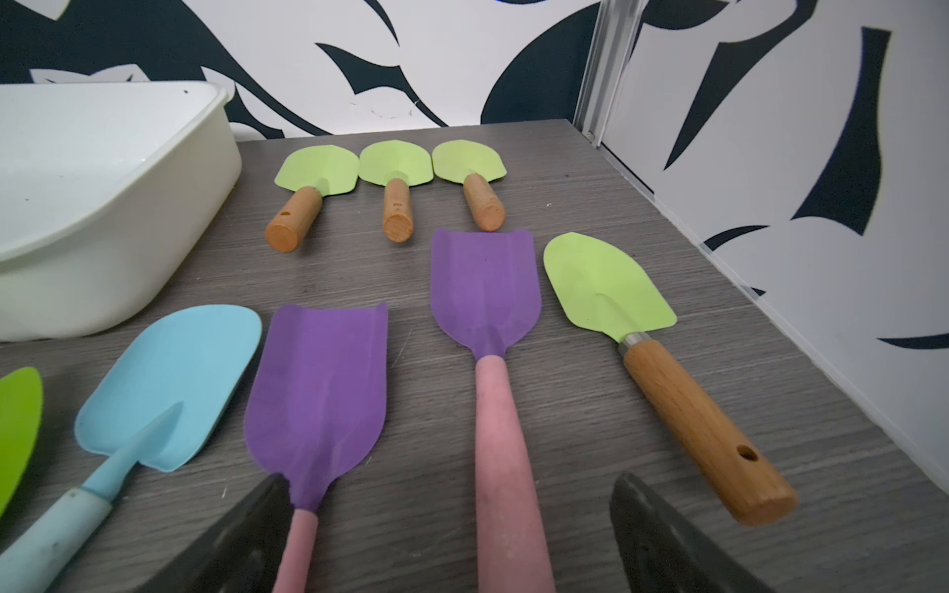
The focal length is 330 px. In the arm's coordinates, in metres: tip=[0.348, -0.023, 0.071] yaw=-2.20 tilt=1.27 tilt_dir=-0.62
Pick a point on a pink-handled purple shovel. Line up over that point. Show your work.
Pink-handled purple shovel: pixel (485, 287)
Going straight down, the gripper lands at: (463, 544)
Error right in the image: about 0.015 m
Error up in the image: about 0.131 m
Image right, in the arm's axes = (cos(yaw), sin(yaw)) = (cos(-2.20), sin(-2.20)) = (-0.589, -0.808)
Image up, in the arm's axes = (-sin(yaw), cos(yaw)) = (0.808, -0.589)
Move = error right * image right + error up * image up = 0.015 * (-0.589, -0.808) + 0.131 * (0.808, -0.589) = (0.097, -0.089) m
New position = tip + move = (0.348, -0.023) + (0.097, -0.089) = (0.445, -0.112) m
Distance to move = sqrt(0.097^2 + (-0.089)^2) = 0.132 m
Lined up before moving (within 0.02 m)? 0.132 >= 0.02, so no
